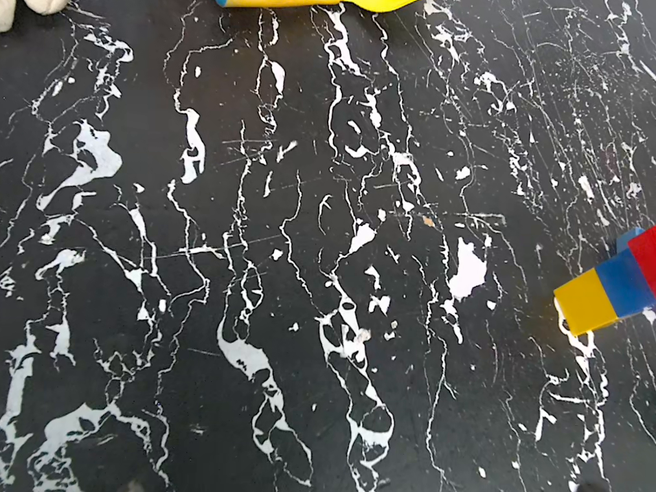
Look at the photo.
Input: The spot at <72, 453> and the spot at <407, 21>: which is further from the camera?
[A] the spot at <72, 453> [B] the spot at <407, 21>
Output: [B] the spot at <407, 21>
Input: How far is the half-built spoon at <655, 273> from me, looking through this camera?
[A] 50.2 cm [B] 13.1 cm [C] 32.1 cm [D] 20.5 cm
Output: [D] 20.5 cm
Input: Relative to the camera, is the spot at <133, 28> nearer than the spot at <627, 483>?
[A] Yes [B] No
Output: [B] No
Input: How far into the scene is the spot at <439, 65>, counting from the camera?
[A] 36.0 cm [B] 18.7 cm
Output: [A] 36.0 cm
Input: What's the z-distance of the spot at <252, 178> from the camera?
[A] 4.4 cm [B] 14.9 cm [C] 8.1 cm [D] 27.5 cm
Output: [D] 27.5 cm
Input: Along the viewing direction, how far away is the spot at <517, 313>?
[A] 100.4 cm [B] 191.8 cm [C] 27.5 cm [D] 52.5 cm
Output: [C] 27.5 cm
